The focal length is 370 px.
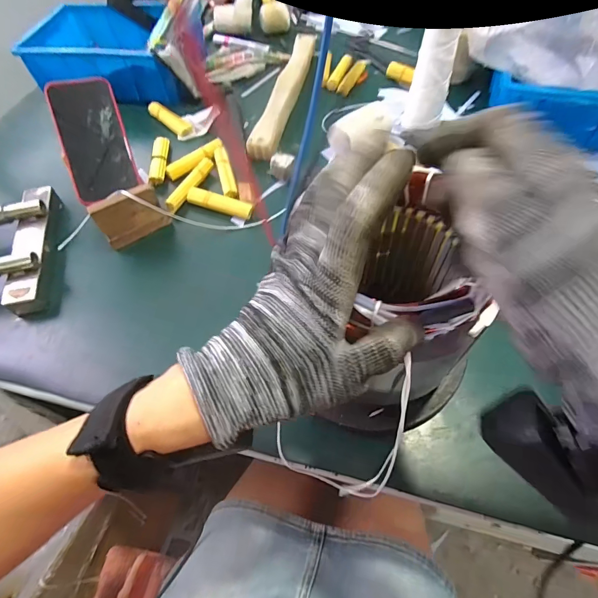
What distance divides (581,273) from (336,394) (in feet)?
0.364

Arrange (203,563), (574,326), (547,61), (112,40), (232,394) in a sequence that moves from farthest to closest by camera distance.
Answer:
1. (112,40)
2. (547,61)
3. (203,563)
4. (232,394)
5. (574,326)

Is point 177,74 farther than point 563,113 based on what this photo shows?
Yes

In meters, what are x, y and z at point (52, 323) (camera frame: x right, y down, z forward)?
(-0.295, 0.030, 0.439)

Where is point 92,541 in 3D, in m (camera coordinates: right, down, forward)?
(-0.337, 0.396, 0.598)

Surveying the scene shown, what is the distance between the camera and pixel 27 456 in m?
0.195

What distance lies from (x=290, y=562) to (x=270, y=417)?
1.178 feet

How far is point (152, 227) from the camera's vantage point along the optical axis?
0.489 meters

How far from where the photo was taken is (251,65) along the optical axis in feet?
2.270

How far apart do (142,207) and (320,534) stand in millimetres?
477

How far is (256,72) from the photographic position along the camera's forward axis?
0.689m

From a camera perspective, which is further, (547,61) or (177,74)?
(177,74)

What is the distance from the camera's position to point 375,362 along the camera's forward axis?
0.615 feet

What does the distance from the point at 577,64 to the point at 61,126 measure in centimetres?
67.0

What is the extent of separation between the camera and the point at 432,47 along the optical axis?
0.484 metres

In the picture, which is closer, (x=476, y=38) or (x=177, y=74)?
(x=476, y=38)

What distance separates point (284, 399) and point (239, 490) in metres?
0.447

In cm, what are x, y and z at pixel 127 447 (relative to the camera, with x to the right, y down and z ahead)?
(-8.1, 7.0, 17.3)

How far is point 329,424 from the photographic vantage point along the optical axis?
356 mm

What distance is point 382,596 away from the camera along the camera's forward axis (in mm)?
403

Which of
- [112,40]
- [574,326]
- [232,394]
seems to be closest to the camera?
[574,326]

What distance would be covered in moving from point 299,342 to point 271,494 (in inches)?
18.18

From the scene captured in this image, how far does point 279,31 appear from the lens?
0.768 m
